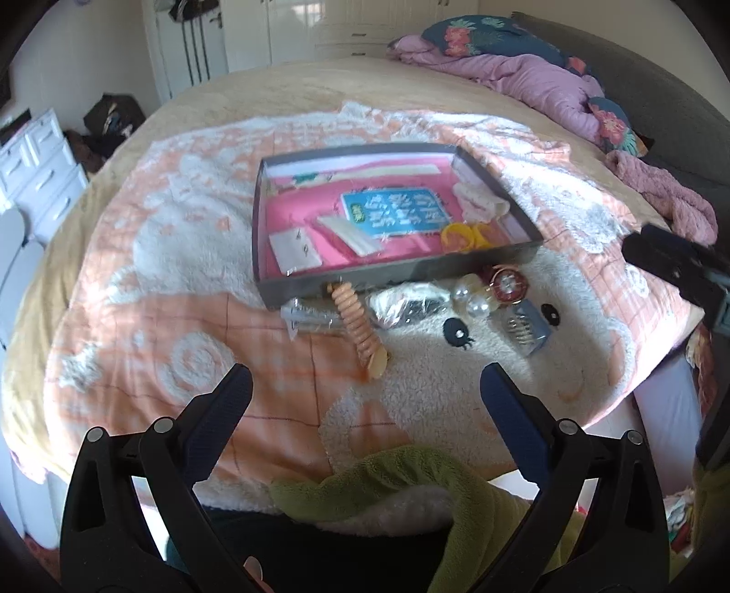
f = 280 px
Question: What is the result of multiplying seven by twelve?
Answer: Seven multiplied by twelve is eighty-four.

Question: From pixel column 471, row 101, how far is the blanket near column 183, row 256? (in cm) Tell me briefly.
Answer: Straight line: 93.8 centimeters.

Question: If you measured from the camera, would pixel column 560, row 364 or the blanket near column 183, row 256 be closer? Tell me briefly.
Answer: Pixel column 560, row 364, it seems.

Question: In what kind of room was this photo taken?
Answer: The photo was taken in a bedroom.

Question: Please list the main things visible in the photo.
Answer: Bed, blankets, pillows, open box, small packets, yellow-handled item, coiled tan item, white drawers, gripper fingers.

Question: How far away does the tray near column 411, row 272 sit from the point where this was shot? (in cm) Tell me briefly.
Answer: It's 24.5 centimeters away.

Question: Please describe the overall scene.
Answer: A dark-edged open box with a pink interior rests on a patterned blanket, holding several small items, with more small items lying in front of it. Pillows and a rumpled pink blanket lie towards the far side of the bed, and white furniture stands in the background. Black gripper parts are visible at the edges of the view.

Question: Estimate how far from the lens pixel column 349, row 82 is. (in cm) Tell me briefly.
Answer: 77.2 centimeters or so.

